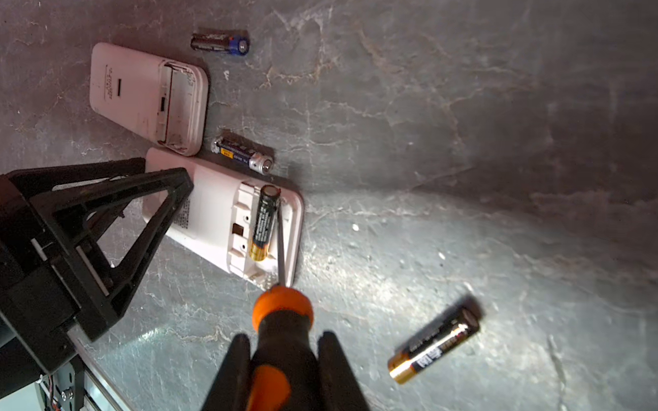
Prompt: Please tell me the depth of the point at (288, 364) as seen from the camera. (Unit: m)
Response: 0.078 m.

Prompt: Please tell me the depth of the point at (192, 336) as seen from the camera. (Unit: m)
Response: 0.250 m.

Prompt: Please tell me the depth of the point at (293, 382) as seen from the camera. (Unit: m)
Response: 0.073 m.

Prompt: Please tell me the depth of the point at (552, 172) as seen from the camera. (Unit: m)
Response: 0.129 m.

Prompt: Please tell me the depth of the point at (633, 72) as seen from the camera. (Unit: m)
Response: 0.114 m.

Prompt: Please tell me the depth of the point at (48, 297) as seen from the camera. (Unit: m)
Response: 0.136 m.

